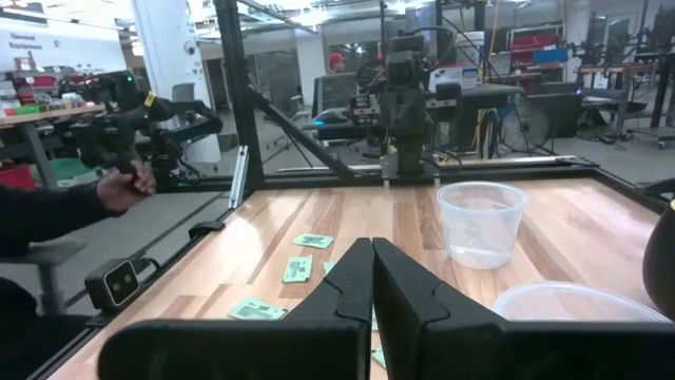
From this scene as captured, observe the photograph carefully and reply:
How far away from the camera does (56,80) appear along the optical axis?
3.406m

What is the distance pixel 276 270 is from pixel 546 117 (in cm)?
383.6

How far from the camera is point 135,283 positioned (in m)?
0.430

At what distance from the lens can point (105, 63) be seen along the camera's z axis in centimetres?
423.7

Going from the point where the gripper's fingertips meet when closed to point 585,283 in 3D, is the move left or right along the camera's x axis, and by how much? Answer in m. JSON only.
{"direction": "right", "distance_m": 0.269}

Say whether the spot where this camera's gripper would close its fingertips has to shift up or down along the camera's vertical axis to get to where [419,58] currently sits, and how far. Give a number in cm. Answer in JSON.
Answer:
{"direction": "up", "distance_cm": 24.2}

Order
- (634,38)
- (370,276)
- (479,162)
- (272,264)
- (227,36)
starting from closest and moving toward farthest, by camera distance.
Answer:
1. (370,276)
2. (272,264)
3. (227,36)
4. (479,162)
5. (634,38)

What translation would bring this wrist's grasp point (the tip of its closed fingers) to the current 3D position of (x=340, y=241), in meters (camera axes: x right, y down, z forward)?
(-0.009, 0.056, 0.425)

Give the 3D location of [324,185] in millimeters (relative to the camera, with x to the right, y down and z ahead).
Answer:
(-34, -18, 795)

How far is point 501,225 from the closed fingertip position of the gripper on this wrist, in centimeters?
33.3

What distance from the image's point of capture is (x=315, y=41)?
12.514 feet

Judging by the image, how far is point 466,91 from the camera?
4.007 ft

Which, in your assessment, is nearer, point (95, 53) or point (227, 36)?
point (227, 36)

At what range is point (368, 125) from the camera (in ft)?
1.992

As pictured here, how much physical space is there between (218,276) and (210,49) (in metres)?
4.258

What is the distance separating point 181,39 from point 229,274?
150.64 inches

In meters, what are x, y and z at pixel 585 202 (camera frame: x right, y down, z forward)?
(0.427, 0.016, 0.588)

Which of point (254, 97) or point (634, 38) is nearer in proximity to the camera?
point (254, 97)

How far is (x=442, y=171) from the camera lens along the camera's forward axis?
0.757 m

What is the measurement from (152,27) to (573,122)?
4415 mm

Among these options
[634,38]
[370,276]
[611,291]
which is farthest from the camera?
[634,38]

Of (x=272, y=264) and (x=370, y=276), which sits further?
(x=272, y=264)

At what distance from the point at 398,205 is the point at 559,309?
0.407m

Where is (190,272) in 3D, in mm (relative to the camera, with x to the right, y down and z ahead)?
(-211, 113, 485)

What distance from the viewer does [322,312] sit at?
0.199ft

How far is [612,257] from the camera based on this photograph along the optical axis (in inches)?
16.87

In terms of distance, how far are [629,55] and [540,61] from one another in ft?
2.798
